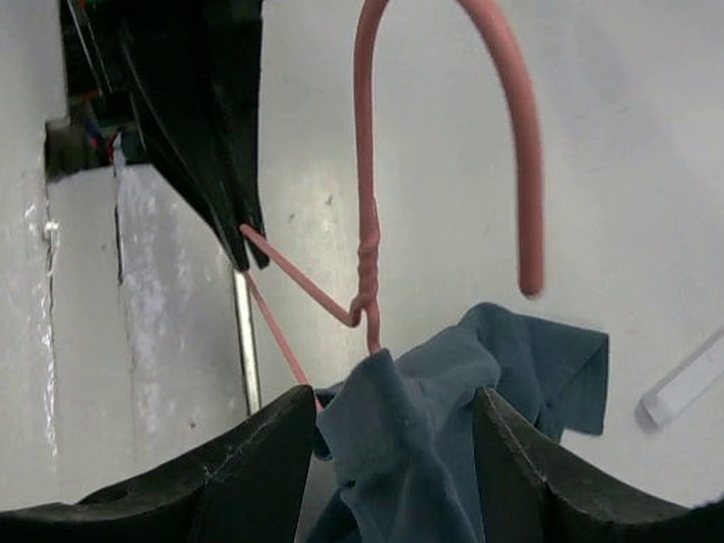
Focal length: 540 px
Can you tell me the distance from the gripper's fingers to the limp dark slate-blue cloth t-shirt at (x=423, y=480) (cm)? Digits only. 4.0
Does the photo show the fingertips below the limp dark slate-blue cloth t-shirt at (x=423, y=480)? no
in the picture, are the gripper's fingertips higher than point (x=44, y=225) no
